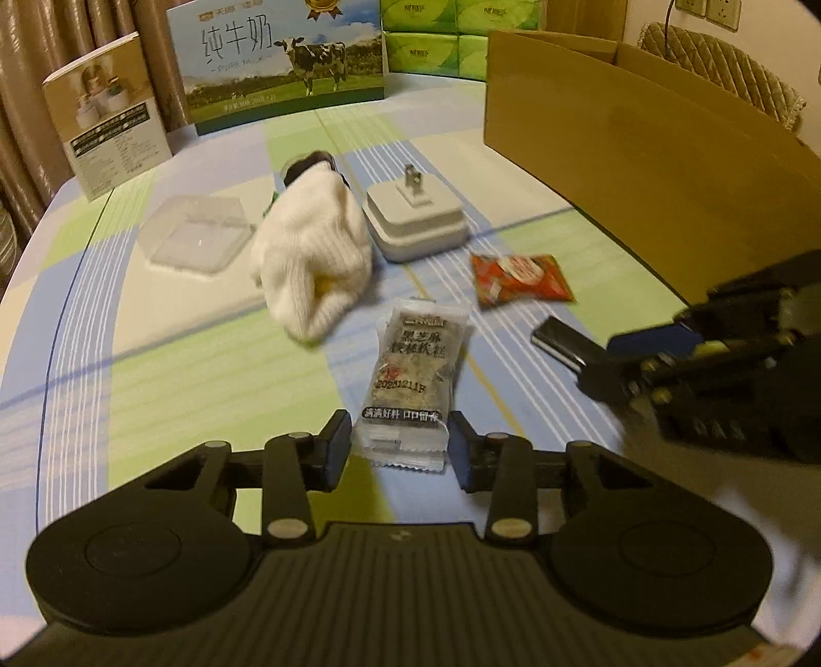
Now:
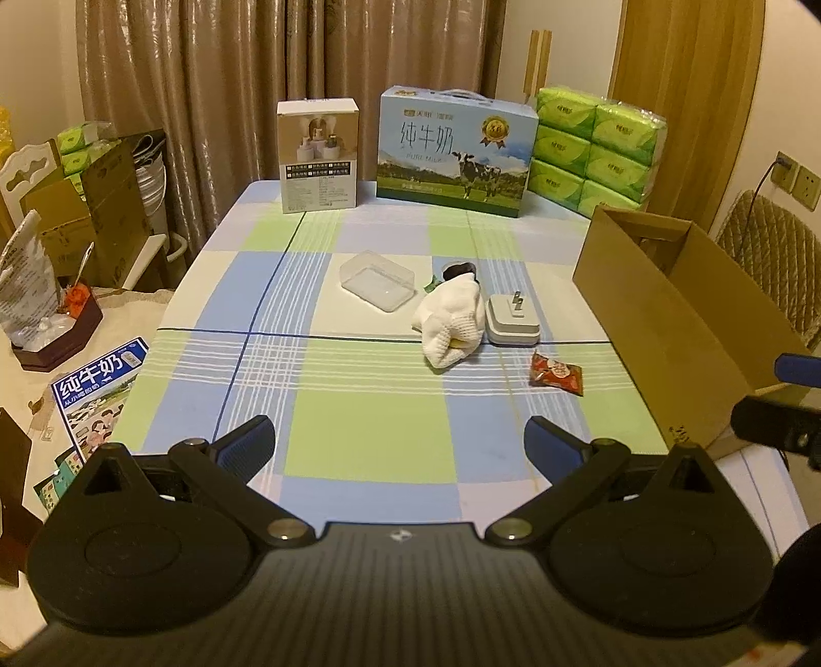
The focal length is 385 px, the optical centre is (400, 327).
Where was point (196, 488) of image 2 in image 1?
on the gripper
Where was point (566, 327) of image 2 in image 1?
[503, 203]
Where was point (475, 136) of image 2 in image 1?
[299, 12]
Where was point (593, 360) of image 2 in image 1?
[565, 240]
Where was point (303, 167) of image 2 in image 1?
[90, 134]
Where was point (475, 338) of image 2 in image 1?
[359, 263]
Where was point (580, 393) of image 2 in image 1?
[570, 297]
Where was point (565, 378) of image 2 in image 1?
[539, 281]
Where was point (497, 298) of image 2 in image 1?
[379, 188]
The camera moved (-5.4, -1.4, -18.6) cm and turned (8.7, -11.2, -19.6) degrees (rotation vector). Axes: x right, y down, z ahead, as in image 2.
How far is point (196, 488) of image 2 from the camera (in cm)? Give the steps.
In image 1: it moves with the camera, so can't triangulate
Estimated depth ≈ 7.1 cm
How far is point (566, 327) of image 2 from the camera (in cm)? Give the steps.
In image 1: (503, 203)
Lens distortion: too large to triangulate
Estimated depth ≈ 47.2 cm
